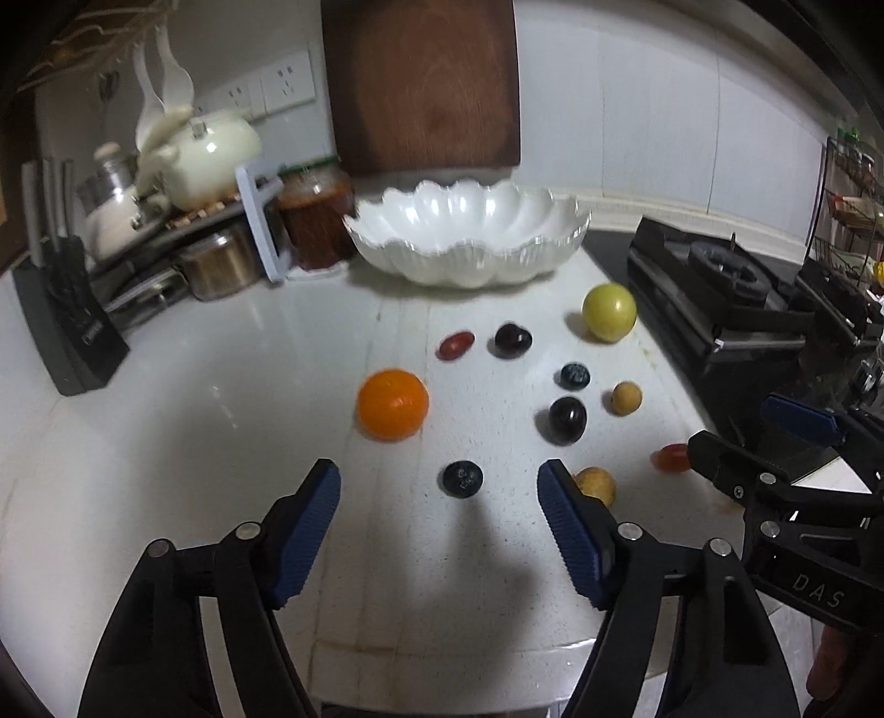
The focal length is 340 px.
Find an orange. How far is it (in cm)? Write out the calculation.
Pixel: (394, 400)
Edges: (378, 438), (405, 371)
Span in pixels = sqrt((405 - 378)^2 + (438 - 371)^2) = 72 px
Physical span: about 4.5 cm
Depth = focal length * physical span / span in pixels = 340 * 4.5 / 72 = 21.2 cm
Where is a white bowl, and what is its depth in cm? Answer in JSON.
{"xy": [462, 250], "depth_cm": 26.3}
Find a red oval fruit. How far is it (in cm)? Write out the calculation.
Pixel: (456, 345)
Edges: (438, 358), (472, 333)
Span in pixels = sqrt((472 - 438)^2 + (358 - 333)^2) = 42 px
Physical span: about 3.4 cm
Depth = focal length * physical span / span in pixels = 340 * 3.4 / 42 = 27.5 cm
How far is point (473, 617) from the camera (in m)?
0.134
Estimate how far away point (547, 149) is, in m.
0.424
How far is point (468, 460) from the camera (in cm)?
20.3
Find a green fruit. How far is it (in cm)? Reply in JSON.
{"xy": [609, 307], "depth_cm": 24.2}
